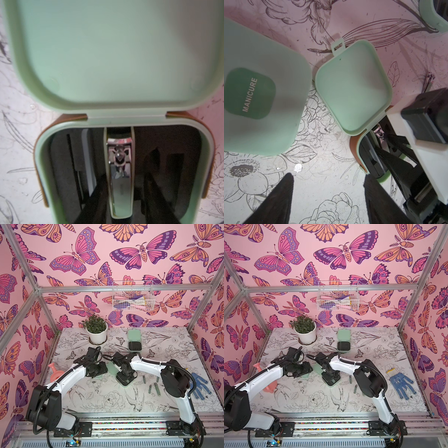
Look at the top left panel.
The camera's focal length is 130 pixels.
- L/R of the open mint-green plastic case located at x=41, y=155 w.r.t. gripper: Left
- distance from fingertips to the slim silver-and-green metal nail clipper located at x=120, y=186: 12 millimeters
